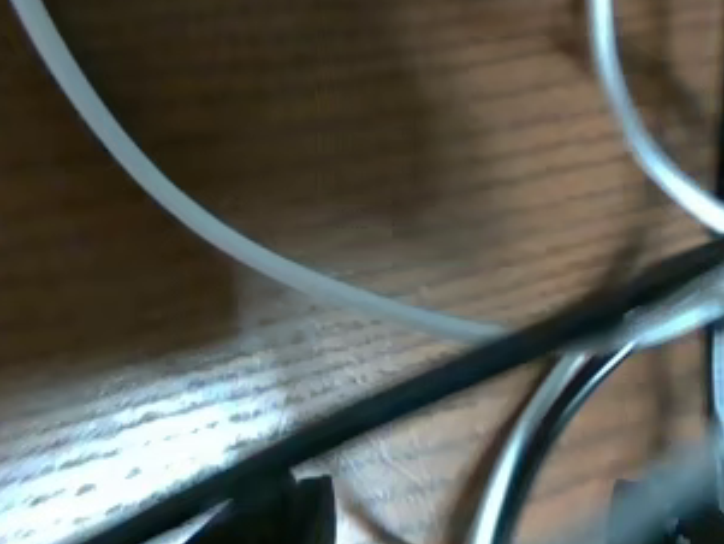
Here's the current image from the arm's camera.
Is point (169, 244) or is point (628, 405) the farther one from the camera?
point (628, 405)
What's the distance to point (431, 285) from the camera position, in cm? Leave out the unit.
12.9
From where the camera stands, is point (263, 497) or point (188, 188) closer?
point (263, 497)
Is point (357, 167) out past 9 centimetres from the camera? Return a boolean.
true
